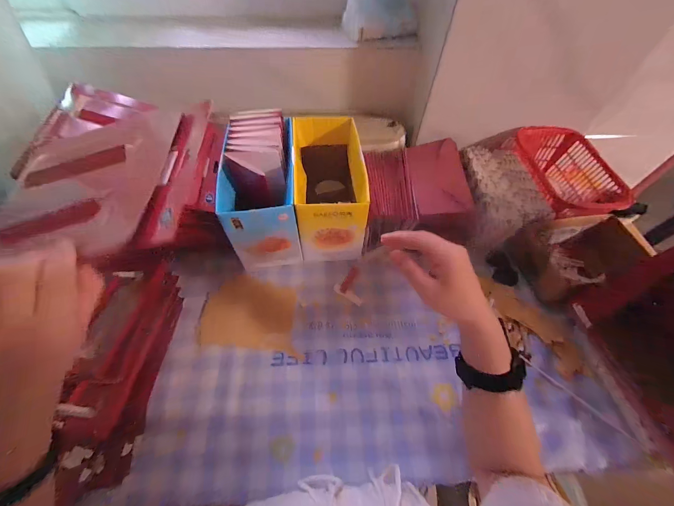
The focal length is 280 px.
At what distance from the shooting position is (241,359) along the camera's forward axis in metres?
0.451

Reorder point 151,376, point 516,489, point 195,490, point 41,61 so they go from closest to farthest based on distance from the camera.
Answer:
point 516,489 < point 195,490 < point 151,376 < point 41,61

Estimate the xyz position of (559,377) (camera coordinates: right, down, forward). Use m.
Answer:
(0.343, 0.192, 0.438)

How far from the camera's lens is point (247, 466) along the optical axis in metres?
0.368

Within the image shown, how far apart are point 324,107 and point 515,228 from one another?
19.21 inches

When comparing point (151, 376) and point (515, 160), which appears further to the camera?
point (515, 160)

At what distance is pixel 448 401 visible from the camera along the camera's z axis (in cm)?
41.8

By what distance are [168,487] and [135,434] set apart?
0.290ft

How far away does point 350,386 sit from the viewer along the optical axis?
43.3cm

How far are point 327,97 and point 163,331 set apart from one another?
58.3 cm

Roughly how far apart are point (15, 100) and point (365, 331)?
70.7cm

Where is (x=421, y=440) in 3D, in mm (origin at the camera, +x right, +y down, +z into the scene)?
(116, 258, 392)

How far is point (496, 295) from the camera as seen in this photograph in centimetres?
51.1

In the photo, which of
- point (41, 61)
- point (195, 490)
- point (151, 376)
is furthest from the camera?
point (41, 61)

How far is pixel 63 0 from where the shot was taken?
551mm

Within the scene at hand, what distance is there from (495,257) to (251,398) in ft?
1.563

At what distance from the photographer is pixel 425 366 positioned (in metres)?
0.447

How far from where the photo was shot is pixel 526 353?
0.455 metres

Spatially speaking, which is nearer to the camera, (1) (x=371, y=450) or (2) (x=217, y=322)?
(1) (x=371, y=450)

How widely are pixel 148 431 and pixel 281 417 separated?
18.1 centimetres

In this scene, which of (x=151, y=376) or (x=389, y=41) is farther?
(x=389, y=41)

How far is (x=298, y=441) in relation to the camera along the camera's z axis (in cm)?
39.2

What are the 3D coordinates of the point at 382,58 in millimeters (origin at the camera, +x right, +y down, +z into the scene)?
(94, -403, 588)
